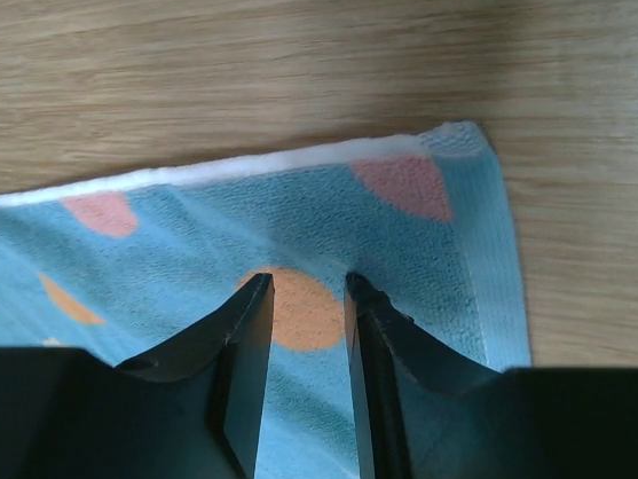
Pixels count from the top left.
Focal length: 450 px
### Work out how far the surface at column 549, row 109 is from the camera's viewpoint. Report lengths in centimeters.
9.5cm.

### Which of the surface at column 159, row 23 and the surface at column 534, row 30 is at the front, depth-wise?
The surface at column 534, row 30.

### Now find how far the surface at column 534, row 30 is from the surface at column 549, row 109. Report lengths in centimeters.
1.7cm.

